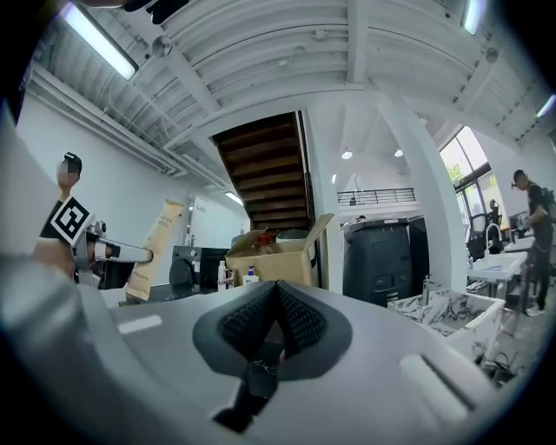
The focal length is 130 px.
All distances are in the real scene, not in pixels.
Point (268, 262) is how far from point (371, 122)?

4.73m

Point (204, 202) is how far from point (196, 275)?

2.38m

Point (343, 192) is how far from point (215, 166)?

5.39m

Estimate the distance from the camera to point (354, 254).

0.98m

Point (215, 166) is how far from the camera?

2.42m

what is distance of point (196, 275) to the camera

1.11m

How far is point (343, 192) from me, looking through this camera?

5.69m

